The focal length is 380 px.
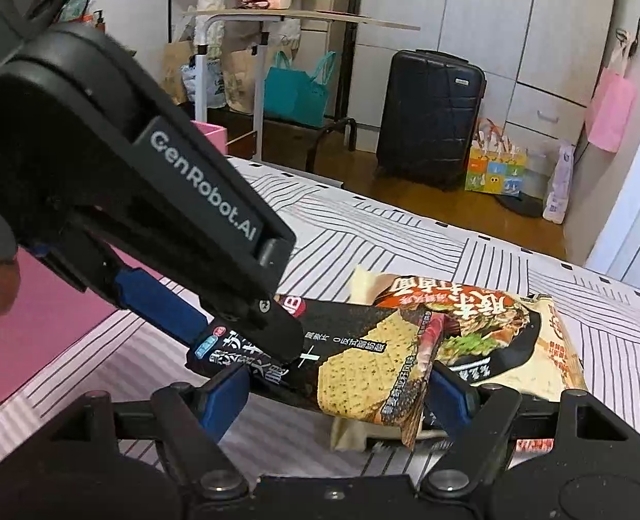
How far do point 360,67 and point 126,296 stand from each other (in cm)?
168.7

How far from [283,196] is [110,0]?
5.536 feet

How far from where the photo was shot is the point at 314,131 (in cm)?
164.7

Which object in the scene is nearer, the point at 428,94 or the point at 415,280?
the point at 415,280

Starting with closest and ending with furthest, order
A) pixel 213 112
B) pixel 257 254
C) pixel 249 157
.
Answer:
pixel 257 254
pixel 249 157
pixel 213 112

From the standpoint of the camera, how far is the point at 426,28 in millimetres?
1374

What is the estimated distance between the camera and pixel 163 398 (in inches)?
3.33

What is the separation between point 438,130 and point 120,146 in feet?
4.953

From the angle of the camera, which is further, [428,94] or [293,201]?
[428,94]

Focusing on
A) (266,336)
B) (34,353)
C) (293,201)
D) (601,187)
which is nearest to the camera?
(266,336)

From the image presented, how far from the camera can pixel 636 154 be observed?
2.624ft

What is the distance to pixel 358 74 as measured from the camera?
5.233 feet

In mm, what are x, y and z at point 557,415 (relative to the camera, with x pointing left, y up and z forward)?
(-56, -36, 73)

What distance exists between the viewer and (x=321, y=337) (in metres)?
0.159

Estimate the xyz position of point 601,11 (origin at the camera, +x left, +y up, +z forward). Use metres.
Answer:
(-1.139, 1.057, 1.019)

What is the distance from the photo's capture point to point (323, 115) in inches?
67.93

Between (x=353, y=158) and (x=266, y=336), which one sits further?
(x=353, y=158)

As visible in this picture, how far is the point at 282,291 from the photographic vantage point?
1.053 ft

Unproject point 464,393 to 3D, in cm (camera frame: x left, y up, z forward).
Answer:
(-4.1, -3.7, 9.9)

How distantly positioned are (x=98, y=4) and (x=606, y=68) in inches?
84.67

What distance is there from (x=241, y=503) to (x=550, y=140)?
180.6 centimetres

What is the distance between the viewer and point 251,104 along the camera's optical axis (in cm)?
154.5
